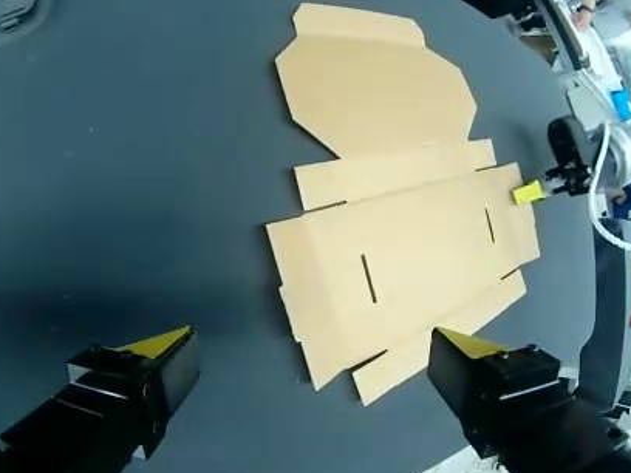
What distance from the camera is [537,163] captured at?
45.1 centimetres

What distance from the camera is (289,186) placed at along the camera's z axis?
0.863 feet

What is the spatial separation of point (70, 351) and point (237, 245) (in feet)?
0.52

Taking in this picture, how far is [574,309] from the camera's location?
48.2 centimetres

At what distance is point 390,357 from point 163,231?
0.23m

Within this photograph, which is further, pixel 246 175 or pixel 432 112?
pixel 432 112

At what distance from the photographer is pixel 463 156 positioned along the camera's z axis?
1.174 feet

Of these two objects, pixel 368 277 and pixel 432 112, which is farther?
pixel 432 112

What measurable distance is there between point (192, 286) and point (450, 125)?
33.3 cm

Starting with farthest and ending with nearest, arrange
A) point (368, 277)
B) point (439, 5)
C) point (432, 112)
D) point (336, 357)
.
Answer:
point (439, 5) → point (432, 112) → point (368, 277) → point (336, 357)

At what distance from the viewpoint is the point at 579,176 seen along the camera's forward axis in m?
0.33

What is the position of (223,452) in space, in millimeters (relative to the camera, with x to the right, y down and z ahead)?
(-73, 176, 215)

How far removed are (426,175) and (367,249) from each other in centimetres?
11.1

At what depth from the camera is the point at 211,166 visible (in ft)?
0.78

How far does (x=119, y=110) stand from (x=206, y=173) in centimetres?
9.1

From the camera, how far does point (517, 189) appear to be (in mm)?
382

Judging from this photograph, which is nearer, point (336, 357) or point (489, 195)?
point (336, 357)

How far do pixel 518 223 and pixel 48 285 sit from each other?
530mm

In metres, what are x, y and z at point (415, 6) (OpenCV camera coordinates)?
(0.146, -0.331, 0.371)

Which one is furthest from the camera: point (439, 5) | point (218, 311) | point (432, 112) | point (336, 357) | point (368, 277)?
point (439, 5)

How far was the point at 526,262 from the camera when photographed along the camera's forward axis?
0.40 meters

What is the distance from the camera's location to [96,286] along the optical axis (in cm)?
19.3

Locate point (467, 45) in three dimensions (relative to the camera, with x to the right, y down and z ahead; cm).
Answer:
(24.3, -29.9, 41.1)
